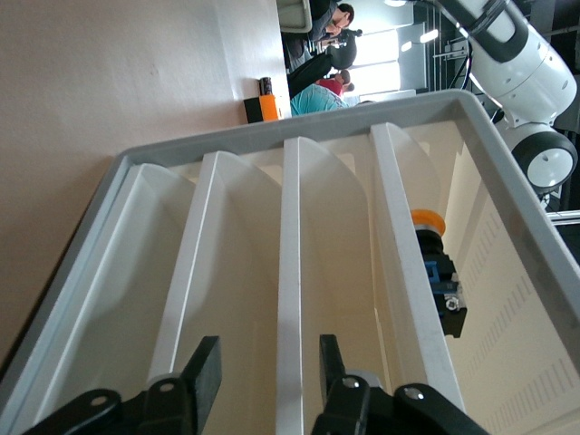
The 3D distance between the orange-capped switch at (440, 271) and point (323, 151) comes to 12.4 centimeters.
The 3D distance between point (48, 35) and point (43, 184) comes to 10.4 centimeters.
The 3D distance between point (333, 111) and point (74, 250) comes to 20.8 centimeters.
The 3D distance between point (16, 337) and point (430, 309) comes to 22.3 centimeters.
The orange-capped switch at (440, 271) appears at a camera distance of 20.6 centimeters.
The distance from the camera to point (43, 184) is 22.2 centimeters.
